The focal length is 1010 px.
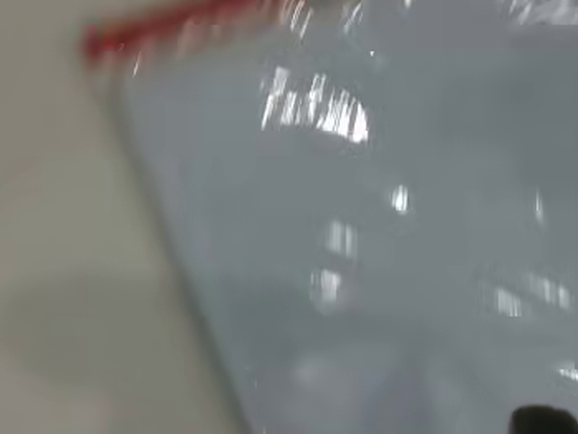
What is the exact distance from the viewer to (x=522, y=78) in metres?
0.327

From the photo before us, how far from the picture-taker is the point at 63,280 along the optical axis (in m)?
0.311

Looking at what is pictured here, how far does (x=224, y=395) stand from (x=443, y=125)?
109 mm

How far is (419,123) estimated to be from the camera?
12.66 inches

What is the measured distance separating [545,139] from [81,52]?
0.486ft

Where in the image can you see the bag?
(529, 204)

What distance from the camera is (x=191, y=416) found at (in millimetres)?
310

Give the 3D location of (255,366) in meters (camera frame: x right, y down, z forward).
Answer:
(-0.010, 0.046, 0.309)

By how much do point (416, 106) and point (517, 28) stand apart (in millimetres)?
45

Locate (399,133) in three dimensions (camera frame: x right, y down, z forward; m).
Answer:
(0.035, -0.027, 0.321)

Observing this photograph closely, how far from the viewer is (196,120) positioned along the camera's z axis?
0.318m

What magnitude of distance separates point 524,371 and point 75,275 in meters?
0.142

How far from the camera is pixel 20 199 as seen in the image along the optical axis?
314mm

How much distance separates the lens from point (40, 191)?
0.315 m

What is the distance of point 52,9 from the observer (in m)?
0.321
